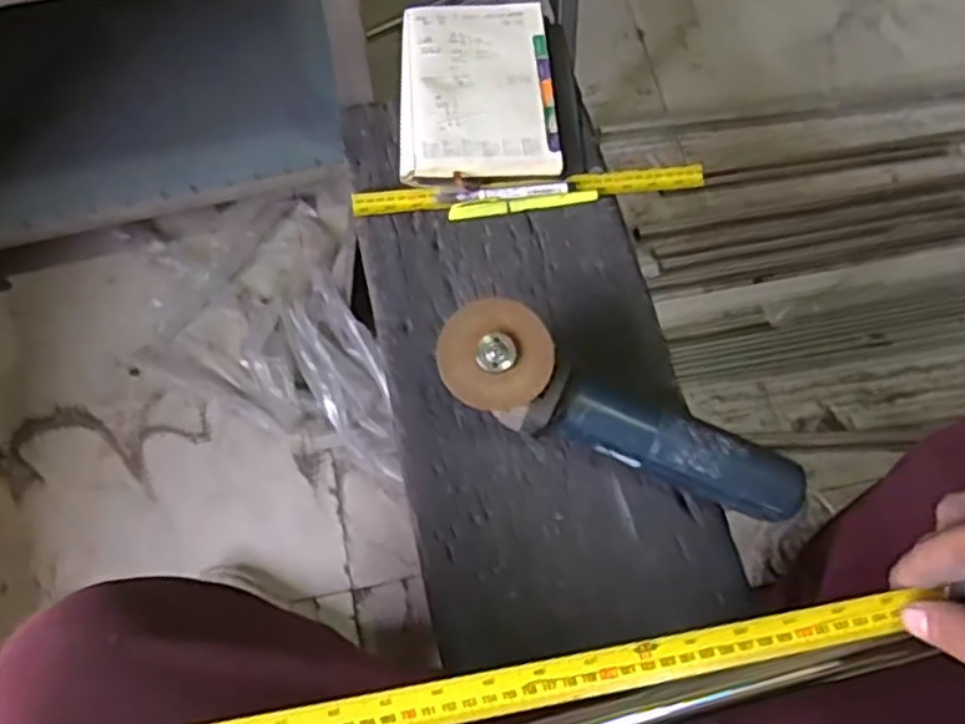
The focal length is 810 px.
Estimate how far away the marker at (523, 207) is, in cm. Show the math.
Edge pixels: (447, 214), (598, 195)
Physical size across the view ≈ 14.5 cm
Size in pixels = √((598 - 447)² + (214 - 195)²) = 152 px
Depth = focal length × physical size / size in pixels = 810 × 14.5 / 152 = 77.3 cm
